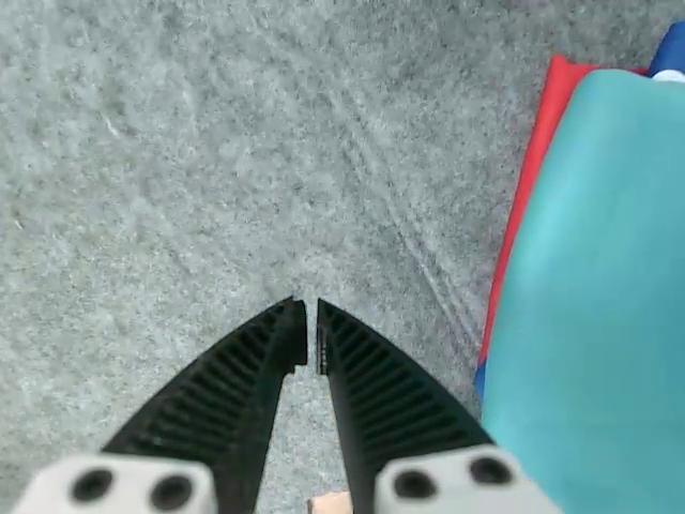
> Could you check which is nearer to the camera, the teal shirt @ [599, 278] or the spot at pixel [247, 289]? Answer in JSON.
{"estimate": "teal shirt @ [599, 278]"}
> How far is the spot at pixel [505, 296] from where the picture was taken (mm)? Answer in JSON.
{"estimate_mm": 162}
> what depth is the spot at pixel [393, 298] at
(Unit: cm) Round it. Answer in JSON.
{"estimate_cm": 21}
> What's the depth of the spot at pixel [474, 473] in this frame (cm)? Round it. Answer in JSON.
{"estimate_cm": 8}
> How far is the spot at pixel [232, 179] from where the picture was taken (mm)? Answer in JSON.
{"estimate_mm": 202}
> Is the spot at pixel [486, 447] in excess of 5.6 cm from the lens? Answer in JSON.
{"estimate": true}
